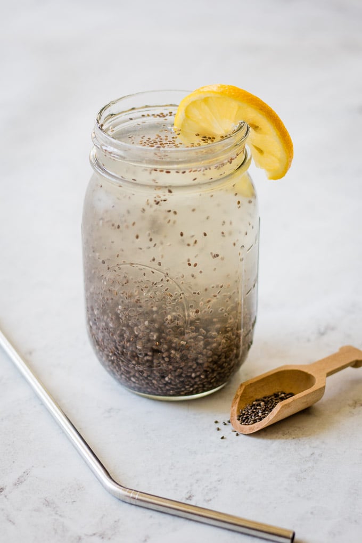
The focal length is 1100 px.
Seen from the camera, of the point at (10, 224) and the jar mouth located at (139, 121) the further one is the point at (10, 224).
From the lens, the mason jar located at (169, 249) is about 19 inches away.
The distance from the camera to the point at (40, 398) is 21 inches.
Looking through the camera, the lemon slice located at (227, 116) is about 19 inches away.
The actual distance between the jar mouth located at (139, 121) and the lemon slice located at (227, 116) is close to 2 inches.
The z-distance from the camera to the point at (39, 409) is 21 inches.
